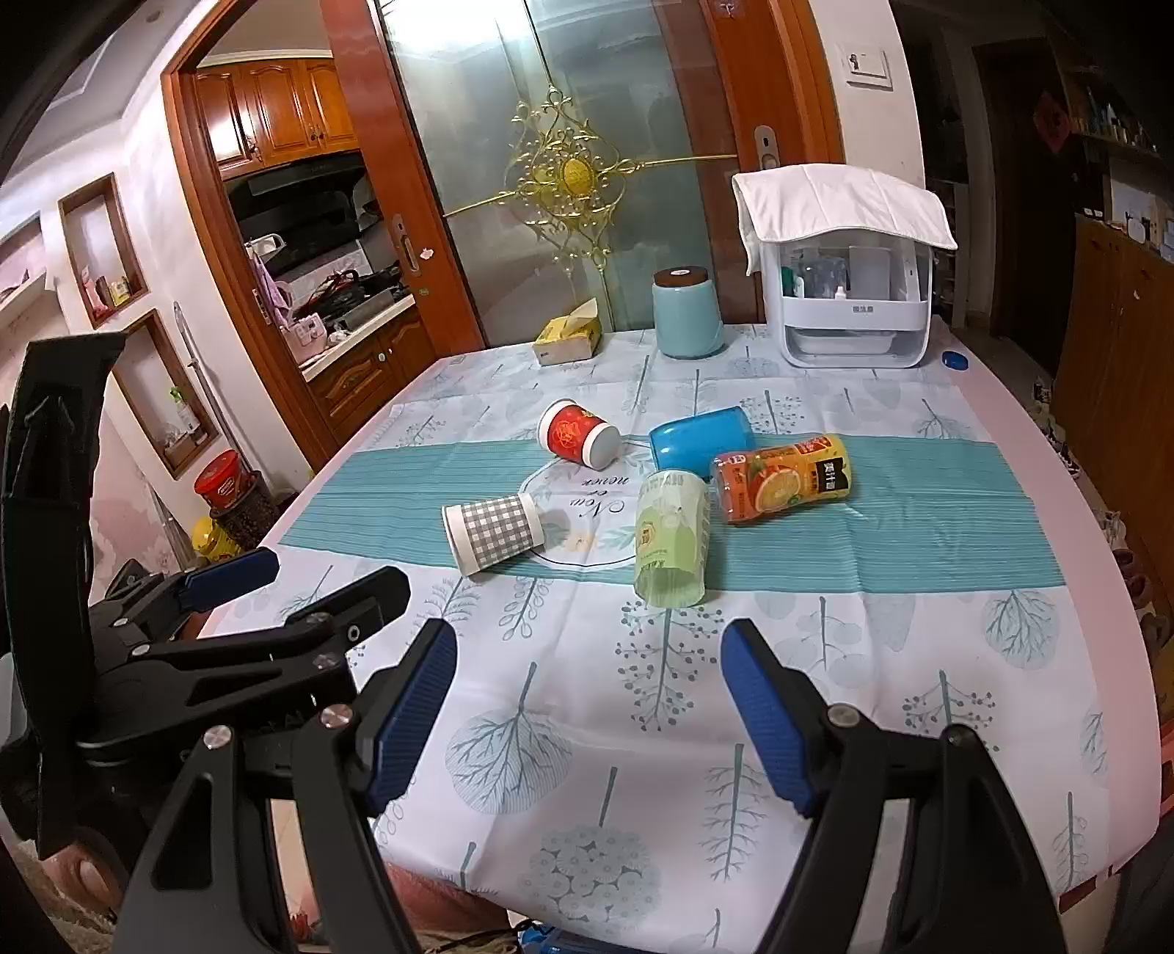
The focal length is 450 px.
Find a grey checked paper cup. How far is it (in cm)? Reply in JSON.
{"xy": [486, 531], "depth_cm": 39.7}
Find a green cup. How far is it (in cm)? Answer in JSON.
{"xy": [674, 501], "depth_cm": 35.9}
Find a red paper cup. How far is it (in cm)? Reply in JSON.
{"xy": [572, 432], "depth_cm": 49.3}
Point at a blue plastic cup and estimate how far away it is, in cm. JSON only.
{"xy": [690, 442], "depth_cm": 43.3}
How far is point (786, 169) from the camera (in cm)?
43.2
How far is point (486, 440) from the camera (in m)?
0.626
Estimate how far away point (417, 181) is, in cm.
70.1
